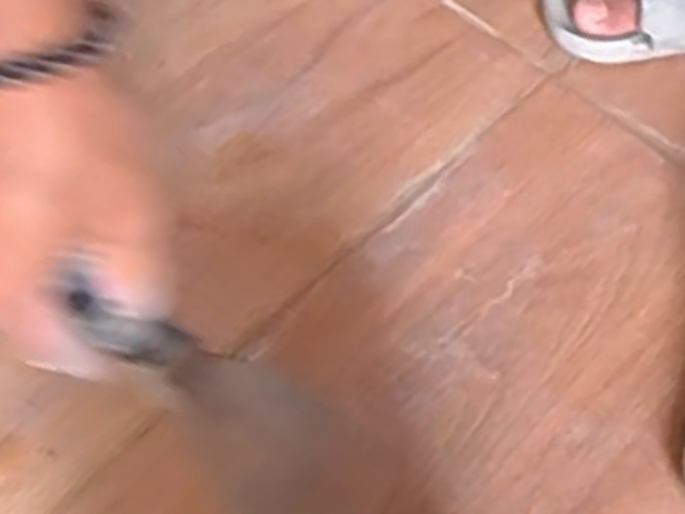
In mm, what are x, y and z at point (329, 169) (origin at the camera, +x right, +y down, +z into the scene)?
(-7, -47, 581)

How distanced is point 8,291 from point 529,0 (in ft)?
1.384

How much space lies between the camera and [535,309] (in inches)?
21.21

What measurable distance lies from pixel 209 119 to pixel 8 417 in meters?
0.193

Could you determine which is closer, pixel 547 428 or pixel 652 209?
pixel 547 428

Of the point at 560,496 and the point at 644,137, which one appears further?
the point at 644,137

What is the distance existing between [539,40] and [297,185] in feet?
0.571

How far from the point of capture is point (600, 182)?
0.580 metres

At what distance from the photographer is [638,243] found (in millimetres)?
560

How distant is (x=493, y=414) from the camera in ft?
1.670

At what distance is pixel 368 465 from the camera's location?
49.6 cm

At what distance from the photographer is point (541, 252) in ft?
1.821

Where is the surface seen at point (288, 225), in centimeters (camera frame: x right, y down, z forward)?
(-2.8, -1.6, 56.1)

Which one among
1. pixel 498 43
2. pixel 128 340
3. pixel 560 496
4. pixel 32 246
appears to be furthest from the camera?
pixel 498 43

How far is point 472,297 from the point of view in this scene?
54.2cm

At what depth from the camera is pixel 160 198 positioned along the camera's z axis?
13.24 inches

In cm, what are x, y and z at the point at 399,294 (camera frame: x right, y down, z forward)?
(2.9, 1.9, 54.1)

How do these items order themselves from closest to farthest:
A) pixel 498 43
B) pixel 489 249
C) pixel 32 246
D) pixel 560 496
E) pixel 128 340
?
pixel 32 246 < pixel 128 340 < pixel 560 496 < pixel 489 249 < pixel 498 43

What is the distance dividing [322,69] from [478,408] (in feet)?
0.733

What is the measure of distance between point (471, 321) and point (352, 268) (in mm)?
66

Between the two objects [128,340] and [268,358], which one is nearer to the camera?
[128,340]

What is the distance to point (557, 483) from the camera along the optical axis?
1.611ft
